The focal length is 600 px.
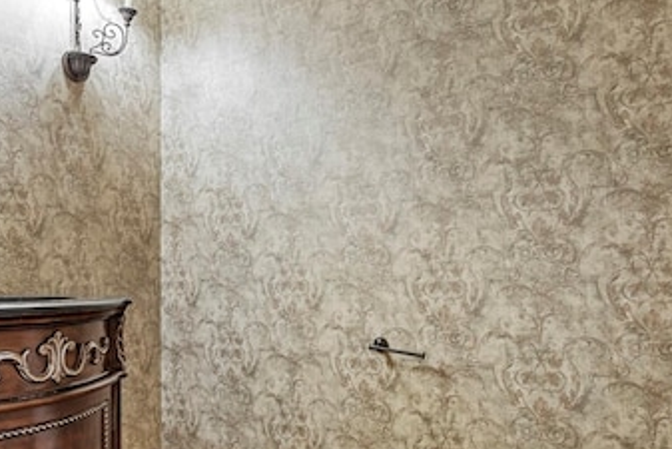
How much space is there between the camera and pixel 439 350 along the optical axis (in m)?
2.05

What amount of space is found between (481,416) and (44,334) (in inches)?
54.8

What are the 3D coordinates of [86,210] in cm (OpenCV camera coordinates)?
(-92, -5, 210)

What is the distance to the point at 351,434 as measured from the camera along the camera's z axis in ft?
7.07

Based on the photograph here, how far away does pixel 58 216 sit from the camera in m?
1.98

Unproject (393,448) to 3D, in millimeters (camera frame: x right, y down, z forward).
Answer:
(193, 781, 2099)

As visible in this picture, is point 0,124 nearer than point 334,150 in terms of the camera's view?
Yes

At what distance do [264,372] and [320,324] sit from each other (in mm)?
307

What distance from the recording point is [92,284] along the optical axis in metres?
2.11

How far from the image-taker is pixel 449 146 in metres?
2.08

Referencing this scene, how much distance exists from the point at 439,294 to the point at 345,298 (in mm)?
332

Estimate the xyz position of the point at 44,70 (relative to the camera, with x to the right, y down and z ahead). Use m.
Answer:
(-1.00, -0.53, 1.95)

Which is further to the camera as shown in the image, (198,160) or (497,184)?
(198,160)

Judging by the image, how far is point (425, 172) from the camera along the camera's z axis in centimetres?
210

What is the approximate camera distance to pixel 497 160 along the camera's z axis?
6.62ft

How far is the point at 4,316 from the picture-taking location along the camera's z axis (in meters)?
1.14

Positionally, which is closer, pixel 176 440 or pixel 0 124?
pixel 0 124

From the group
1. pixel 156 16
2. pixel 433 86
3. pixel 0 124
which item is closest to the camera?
pixel 0 124

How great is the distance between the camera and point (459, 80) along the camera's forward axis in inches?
81.6

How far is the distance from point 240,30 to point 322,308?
1148 millimetres

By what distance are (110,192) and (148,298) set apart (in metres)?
0.48

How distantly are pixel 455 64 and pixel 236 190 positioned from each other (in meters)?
0.92

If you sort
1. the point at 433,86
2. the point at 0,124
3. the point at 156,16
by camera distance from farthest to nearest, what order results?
the point at 156,16 > the point at 433,86 > the point at 0,124
